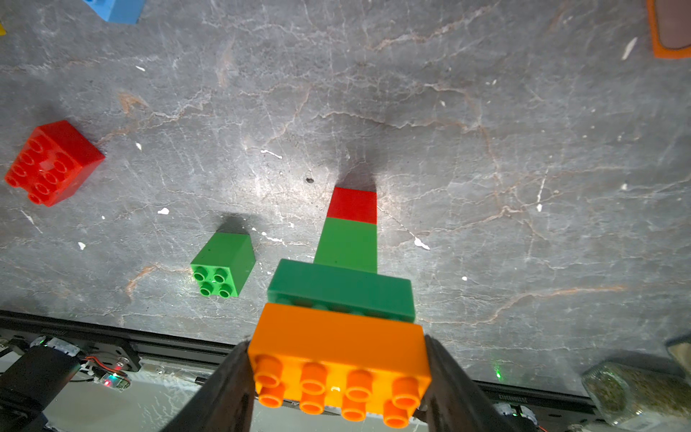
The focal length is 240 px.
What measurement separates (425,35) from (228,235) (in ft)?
0.642

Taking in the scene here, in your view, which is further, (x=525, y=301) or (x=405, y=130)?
(x=525, y=301)

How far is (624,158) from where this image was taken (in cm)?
15.1

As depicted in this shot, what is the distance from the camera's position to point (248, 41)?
139mm

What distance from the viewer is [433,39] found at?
0.130 metres

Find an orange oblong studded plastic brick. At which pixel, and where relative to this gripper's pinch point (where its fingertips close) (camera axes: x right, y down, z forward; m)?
[336, 347], offset (-0.001, -0.007, -0.009)

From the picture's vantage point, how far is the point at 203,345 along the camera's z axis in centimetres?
31.7

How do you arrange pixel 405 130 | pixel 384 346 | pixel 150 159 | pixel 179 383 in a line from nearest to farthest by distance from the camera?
pixel 384 346 → pixel 405 130 → pixel 150 159 → pixel 179 383

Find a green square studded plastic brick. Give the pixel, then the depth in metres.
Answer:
(224, 262), 0.186 metres

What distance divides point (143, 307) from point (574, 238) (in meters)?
0.435

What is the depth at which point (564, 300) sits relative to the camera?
0.714ft

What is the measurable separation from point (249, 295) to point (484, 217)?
0.231 metres

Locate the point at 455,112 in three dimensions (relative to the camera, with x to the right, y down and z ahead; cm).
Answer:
(7.1, -5.8, 14.7)

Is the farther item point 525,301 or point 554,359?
point 554,359

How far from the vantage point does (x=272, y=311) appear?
0.095m

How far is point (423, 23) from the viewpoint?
127 millimetres

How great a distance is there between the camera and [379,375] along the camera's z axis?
83 mm

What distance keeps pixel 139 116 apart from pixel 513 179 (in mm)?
261

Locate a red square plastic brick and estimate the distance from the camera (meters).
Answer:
[353,203], 0.165 meters

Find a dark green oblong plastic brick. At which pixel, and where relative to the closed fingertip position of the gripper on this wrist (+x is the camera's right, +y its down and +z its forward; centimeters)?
[339, 289], offset (0.0, -2.0, 1.1)

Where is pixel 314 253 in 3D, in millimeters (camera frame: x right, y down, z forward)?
(-22, 32, 218)

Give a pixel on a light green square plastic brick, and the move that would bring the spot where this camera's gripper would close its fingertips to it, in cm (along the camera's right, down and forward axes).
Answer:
(347, 243), offset (0.5, -3.6, 4.0)
